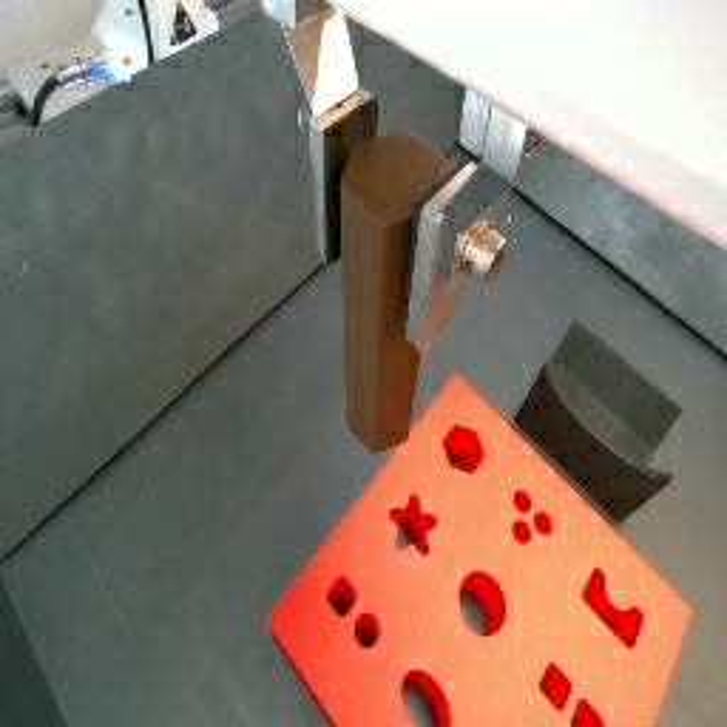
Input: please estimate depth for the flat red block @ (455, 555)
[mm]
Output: 345 millimeters.
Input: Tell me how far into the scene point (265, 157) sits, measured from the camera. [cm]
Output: 47.3 centimeters.
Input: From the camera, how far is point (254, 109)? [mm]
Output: 464 millimeters.
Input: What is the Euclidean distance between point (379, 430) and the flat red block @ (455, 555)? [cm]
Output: 19.1 centimeters.
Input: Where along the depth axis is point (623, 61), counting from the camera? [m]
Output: 0.063 meters.
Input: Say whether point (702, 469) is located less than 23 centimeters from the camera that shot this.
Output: No.
